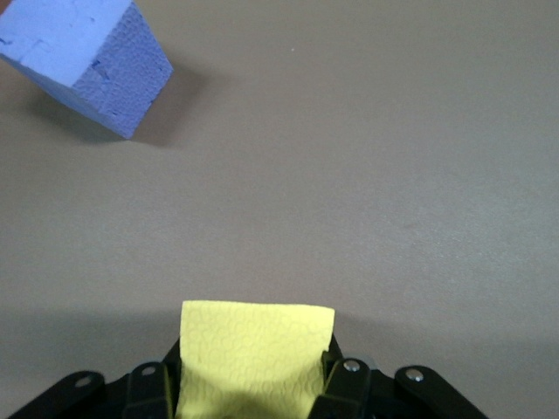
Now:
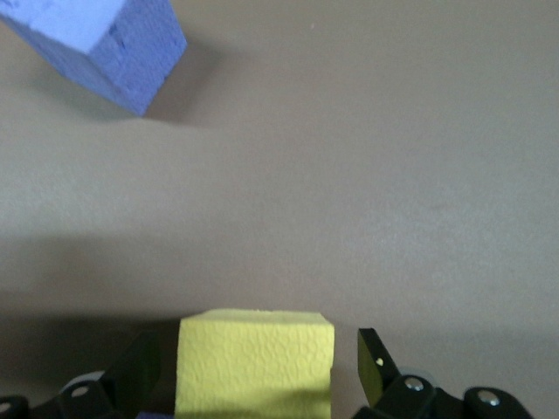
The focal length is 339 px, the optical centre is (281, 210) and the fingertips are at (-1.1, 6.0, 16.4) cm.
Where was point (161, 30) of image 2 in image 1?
[145, 60]
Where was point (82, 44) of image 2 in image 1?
[66, 78]
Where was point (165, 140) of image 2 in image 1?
[150, 161]
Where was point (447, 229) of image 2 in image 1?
[419, 247]
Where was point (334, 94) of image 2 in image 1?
[313, 116]
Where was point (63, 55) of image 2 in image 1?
[53, 86]
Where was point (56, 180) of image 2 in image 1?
[49, 199]
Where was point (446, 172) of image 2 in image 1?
[420, 191]
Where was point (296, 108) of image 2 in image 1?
[275, 130]
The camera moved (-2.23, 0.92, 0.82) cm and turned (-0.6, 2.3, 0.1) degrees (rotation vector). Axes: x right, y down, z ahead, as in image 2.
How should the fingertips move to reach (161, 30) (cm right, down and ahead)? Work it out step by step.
Match in image 1: (145, 60)
Lens distortion: small
With the camera's turn undone = (145, 60) rotated by (0.6, -2.3, -0.1) degrees = (128, 53)
Shift in x = 128 - 161 = -33 px
Pixels from centre = 128 - 281 = -153 px
Depth = (focal length × move right - pixels from centre × move ahead) / shift = (339 × (-2.23) - (-153) × 0.82) / (-33) = (-755.97 - (-125.46)) / (-33) = -630.51 / (-33) = 19.1 cm
Right of the camera ≈ -6.9 cm
Down from the camera ≈ -10.3 cm
From the fingertips = (right, down, depth) - fingertips = (-6.9, -10.3, 19.1) - (-1.1, 6.0, 16.4) = (-5.8, -16.3, 2.7) cm
Between the fingers? no
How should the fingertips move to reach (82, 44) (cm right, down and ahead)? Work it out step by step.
Match in image 1: (66, 78)
Lens distortion: small
With the camera's turn undone = (66, 78) rotated by (0.6, -2.3, -0.1) degrees = (45, 71)
Shift in x = 45 - 82 = -37 px
Pixels from centre = 45 - 281 = -236 px
Depth = (focal length × move right - pixels from centre × move ahead) / shift = (339 × (-2.23) - (-236) × 0.82) / (-37) = (-755.97 - (-193.52)) / (-37) = -562.45 / (-37) = 15.2 cm
Right of the camera ≈ -9.0 cm
Down from the camera ≈ -7.6 cm
From the fingertips = (right, down, depth) - fingertips = (-9.0, -7.6, 15.2) - (-1.1, 6.0, 16.4) = (-7.9, -13.6, -1.2) cm
Between the fingers? no
